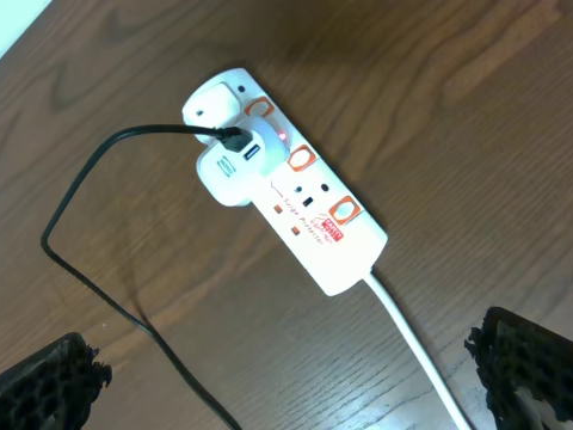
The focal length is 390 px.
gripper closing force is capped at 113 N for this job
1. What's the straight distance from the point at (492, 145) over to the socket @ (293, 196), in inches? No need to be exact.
6 in.
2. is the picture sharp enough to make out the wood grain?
yes, the grain is clearly visible
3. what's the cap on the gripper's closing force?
113 N
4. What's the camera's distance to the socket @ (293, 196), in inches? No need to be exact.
12 in.
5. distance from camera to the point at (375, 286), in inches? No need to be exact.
12 in.
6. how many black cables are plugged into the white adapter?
just one
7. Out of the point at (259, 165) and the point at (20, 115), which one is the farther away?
The point at (20, 115).
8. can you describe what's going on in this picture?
a white power strip is lying at an angle on a brown wood-grain surface, with a couple of white plugs in it and a dark cable running off to the lower left. a white cord leaves the other end of the strip toward the bottom. dark gripper fingers poke in at both lower corners.
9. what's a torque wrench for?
it tightens bolts or nuts to a specific torque so they aren't too loose or too tight.
